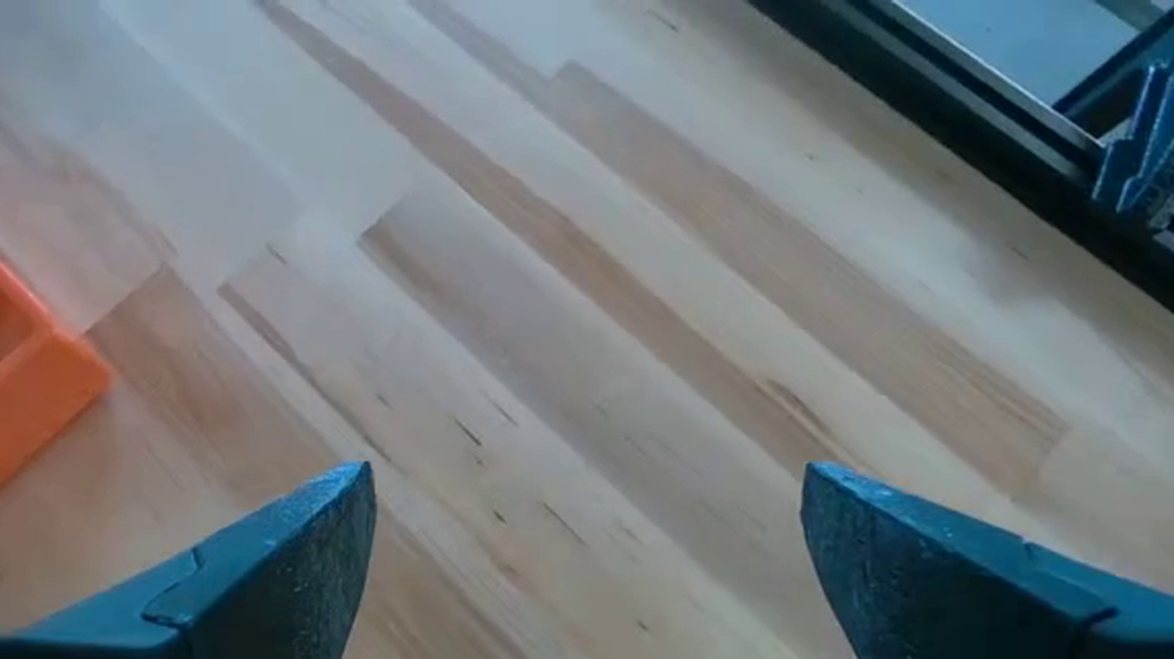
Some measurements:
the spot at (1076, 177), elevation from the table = 0.018 metres.
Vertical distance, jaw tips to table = 0.116 metres.
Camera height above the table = 0.226 metres.
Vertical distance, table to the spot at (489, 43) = 0.000 metres.
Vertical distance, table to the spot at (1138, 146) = 0.028 metres.
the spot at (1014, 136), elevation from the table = 0.017 metres.
